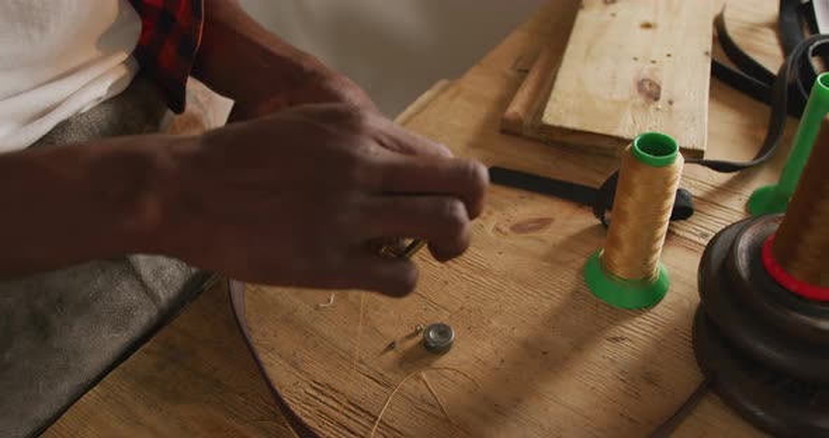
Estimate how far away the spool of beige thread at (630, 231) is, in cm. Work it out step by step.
Endpoints: (646, 131), (625, 309)
Actual span ≈ 16.6 cm
Span in the image = √((646 - 625)² + (309 - 131)²) = 179 px
Focal length ≈ 660 px
Depth = focal length × actual span / span in the image = 660 × 16.6 / 179 = 61.2 cm
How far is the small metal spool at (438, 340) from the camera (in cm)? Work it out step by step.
Endpoints: (422, 338), (454, 338)
Actual span ≈ 3.0 cm
Span in the image = 454 - 422 = 32 px
Depth = focal length × actual span / span in the image = 660 × 3.0 / 32 = 61.9 cm
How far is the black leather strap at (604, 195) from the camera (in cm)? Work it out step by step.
Endpoints: (493, 183), (691, 194)
Actual span ≈ 22.7 cm
Span in the image = √((691 - 493)² + (194 - 183)²) = 198 px
Depth = focal length × actual span / span in the image = 660 × 22.7 / 198 = 75.7 cm
